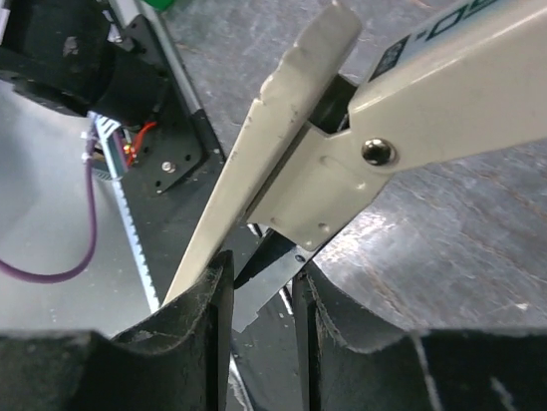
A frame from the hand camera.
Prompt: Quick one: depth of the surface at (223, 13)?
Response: 14.3 inches, roughly.

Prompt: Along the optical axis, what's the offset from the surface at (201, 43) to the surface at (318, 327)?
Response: My estimate is -11.4 inches.

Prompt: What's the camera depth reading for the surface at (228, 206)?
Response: 4.2 inches or so.

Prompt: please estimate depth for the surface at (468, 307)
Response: I'd estimate 8.8 inches.

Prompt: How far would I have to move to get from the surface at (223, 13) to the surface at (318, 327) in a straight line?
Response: 13.8 inches

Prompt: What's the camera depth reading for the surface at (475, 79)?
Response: Maybe 2.6 inches.

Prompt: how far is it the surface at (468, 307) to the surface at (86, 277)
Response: About 14.0 inches.

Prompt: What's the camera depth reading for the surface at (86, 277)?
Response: It's about 15.8 inches away.

